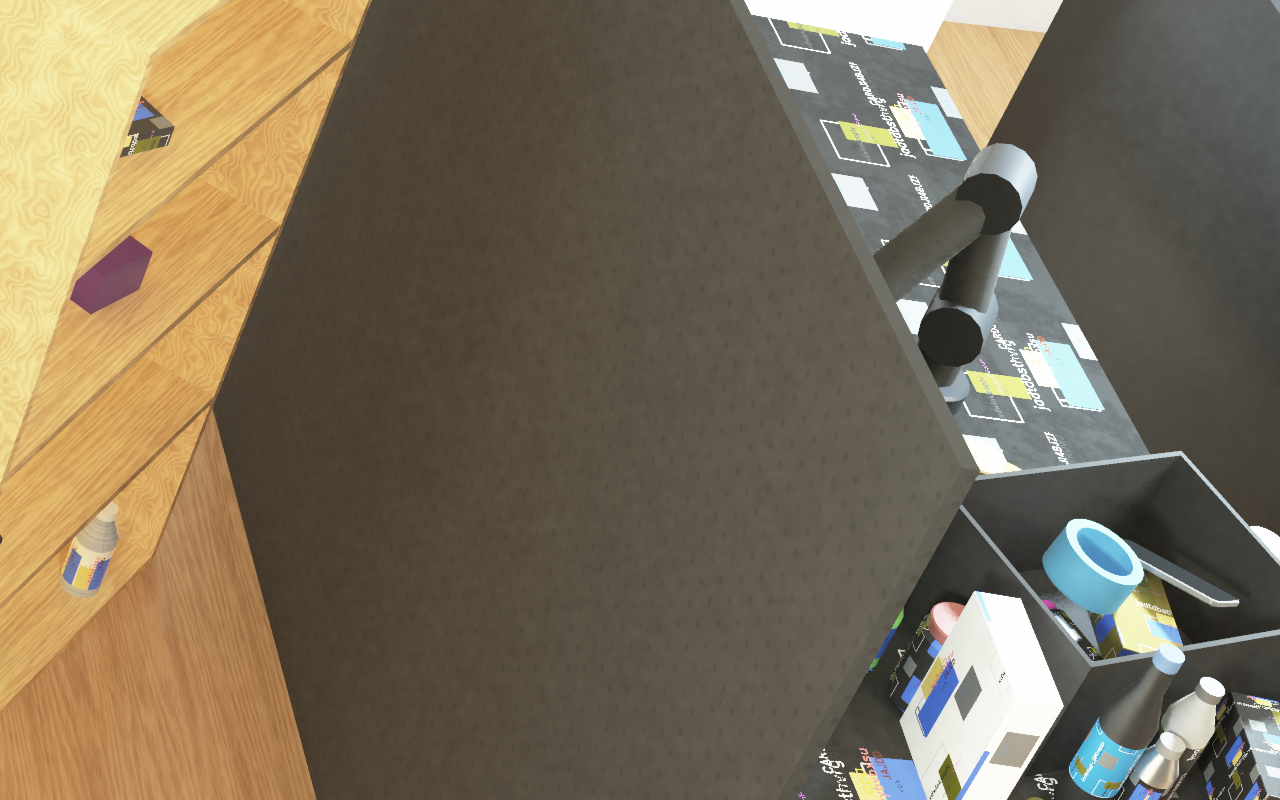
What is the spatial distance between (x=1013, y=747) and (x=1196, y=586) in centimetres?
44.2

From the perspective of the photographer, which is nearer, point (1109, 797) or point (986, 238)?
point (1109, 797)

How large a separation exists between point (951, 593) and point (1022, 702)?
31.9 centimetres

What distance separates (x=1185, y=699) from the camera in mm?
3740

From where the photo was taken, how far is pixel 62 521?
4315 millimetres

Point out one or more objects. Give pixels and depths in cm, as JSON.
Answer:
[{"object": "box", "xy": [981, 704], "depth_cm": 359.1}, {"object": "phone", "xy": [1182, 578], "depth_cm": 392.0}]

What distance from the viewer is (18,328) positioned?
12.338 ft

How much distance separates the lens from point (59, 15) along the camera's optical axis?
3.558 m

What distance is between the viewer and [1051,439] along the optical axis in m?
4.326

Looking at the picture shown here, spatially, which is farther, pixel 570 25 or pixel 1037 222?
pixel 1037 222

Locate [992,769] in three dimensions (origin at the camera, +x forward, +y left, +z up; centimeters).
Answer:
(358.9, -36.9, -38.7)

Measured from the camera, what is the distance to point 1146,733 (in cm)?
366.6

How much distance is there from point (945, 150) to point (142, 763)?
139.9cm

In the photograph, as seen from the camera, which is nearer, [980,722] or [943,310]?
[980,722]

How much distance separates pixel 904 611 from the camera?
12.782 ft

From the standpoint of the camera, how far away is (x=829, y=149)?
469.3 centimetres

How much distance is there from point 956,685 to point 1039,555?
450mm

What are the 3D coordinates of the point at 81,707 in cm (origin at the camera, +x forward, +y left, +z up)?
(453.0, 73.8, -40.6)
